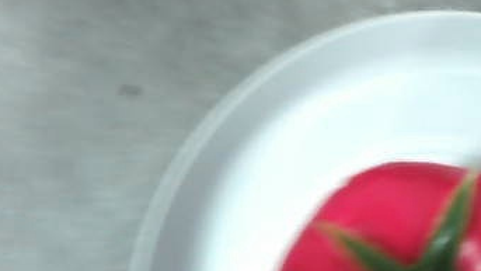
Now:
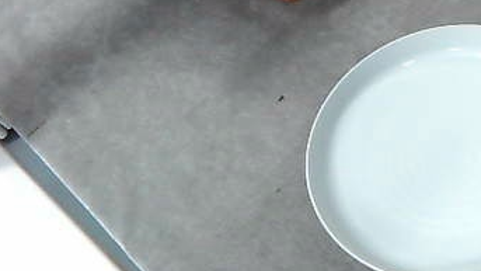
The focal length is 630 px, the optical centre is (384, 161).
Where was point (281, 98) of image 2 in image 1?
[133, 92]
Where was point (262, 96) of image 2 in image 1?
[102, 79]
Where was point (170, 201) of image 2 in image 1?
out of view
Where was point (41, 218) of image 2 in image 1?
out of view
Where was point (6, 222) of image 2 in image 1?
out of view
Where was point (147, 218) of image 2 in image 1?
out of view
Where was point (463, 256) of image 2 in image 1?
out of view
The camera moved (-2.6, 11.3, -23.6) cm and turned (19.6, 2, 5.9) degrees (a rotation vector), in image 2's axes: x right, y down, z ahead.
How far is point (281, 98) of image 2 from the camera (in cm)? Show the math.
In image 1: (133, 92)
Lens distortion: small
With the camera's turn undone = (133, 92) rotated by (-19.6, -2, -5.9) degrees = (105, 340)
Shift in y = 340 − 98 = 242 px
Pixels from centre = 340 − 161 = 179 px
Depth = (focal length × move down − pixels from centre × move ahead) ÷ shift = (630 × 11.3 − 179 × (-23.6)) ÷ 242 = (7119 − (-4224.4)) ÷ 242 = 11343.4 ÷ 242 = 46.9 cm
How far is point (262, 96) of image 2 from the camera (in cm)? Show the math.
In image 1: (102, 79)
Lens distortion: small
With the camera's turn undone = (102, 79) rotated by (-19.6, -2, -5.9) degrees = (72, 329)
Shift in y = 329 − 96 = 233 px
Pixels from centre = 329 − 161 = 168 px
Depth = (focal length × move down − pixels from centre × move ahead) ÷ shift = (630 × 11.3 − 168 × (-23.6)) ÷ 233 = (7119 − (-3964.8)) ÷ 233 = 11083.8 ÷ 233 = 47.6 cm
